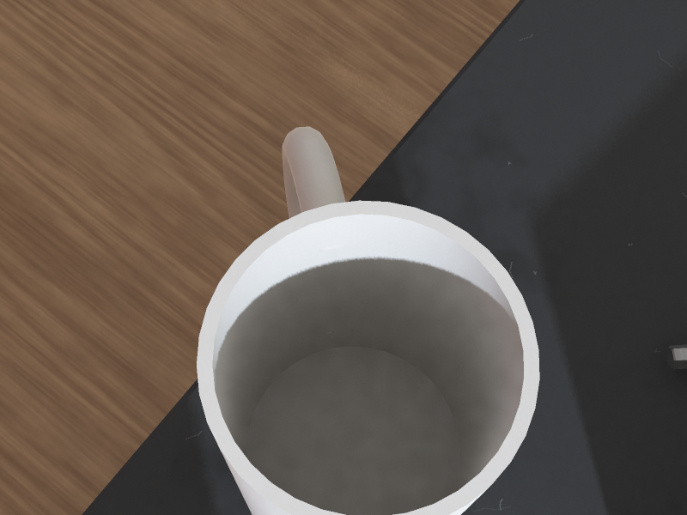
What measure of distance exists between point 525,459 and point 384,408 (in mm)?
42

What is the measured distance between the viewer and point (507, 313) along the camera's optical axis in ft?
0.68

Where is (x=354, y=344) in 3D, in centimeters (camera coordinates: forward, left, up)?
(29.8, -0.3, -2.5)

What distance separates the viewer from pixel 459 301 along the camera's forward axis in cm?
23.2

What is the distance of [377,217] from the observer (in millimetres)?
211

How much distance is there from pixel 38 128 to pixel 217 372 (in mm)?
854

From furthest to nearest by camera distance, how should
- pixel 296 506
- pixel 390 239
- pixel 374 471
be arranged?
1. pixel 374 471
2. pixel 390 239
3. pixel 296 506

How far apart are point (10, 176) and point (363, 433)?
2.543 feet

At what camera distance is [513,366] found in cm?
21.1

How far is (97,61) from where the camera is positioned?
103.2 cm

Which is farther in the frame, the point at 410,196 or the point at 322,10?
the point at 322,10

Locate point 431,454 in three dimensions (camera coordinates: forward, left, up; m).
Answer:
(0.290, -0.024, -0.055)

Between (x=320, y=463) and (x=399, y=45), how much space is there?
80.7 cm

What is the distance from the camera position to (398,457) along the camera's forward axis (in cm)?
28.9

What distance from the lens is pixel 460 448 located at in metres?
0.29

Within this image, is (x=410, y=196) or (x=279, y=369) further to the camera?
(x=410, y=196)

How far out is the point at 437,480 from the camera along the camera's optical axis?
28.7 centimetres
